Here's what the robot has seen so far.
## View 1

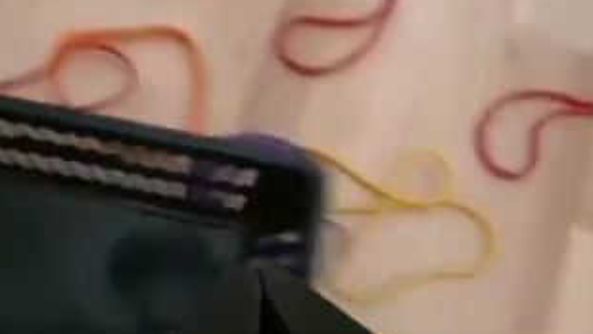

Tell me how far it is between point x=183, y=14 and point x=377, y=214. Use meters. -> About 0.112 metres
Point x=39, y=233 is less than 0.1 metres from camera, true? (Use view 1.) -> No
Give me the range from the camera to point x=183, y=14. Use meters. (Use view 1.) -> About 0.254 metres
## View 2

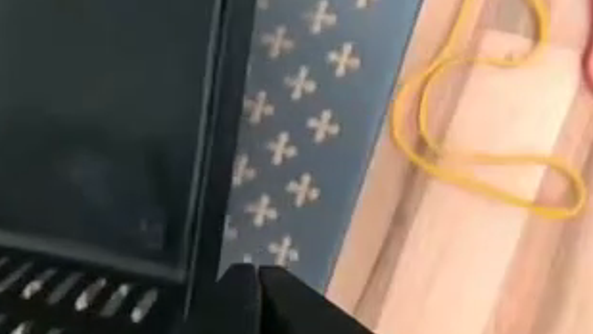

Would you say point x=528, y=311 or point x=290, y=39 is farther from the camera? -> Point x=528, y=311
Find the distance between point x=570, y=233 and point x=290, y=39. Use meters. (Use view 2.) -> About 0.186 metres
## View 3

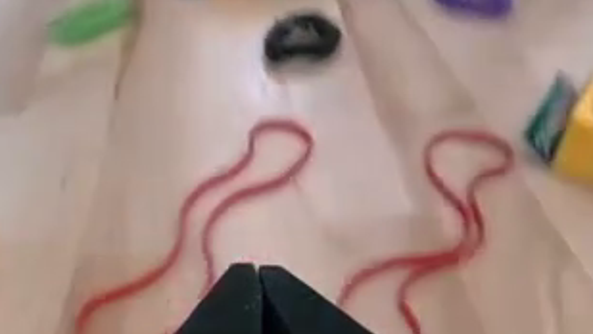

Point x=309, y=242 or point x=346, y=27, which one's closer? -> Point x=309, y=242
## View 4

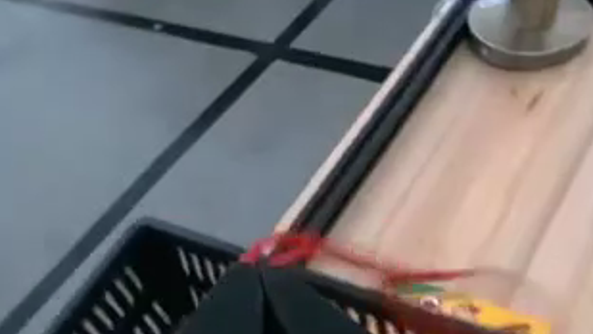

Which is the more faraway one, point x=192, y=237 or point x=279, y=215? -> Point x=279, y=215
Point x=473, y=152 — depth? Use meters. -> About 0.505 metres
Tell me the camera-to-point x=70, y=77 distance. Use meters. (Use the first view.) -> About 0.235 metres
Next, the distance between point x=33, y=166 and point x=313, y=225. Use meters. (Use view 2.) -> About 0.088 metres
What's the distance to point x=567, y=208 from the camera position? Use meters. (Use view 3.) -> About 0.269 metres
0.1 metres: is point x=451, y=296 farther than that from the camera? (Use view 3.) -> Yes
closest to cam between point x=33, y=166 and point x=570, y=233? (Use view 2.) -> Point x=33, y=166
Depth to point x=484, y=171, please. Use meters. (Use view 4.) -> About 0.490 metres
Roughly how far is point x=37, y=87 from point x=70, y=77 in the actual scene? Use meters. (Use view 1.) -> About 0.013 metres
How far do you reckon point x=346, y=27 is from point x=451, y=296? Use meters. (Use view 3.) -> About 0.220 metres
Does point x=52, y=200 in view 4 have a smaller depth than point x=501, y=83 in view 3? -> No
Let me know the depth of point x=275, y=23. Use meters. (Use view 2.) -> About 0.149 metres
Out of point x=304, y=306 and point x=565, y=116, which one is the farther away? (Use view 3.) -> Point x=565, y=116
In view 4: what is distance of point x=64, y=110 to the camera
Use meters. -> About 2.162 metres
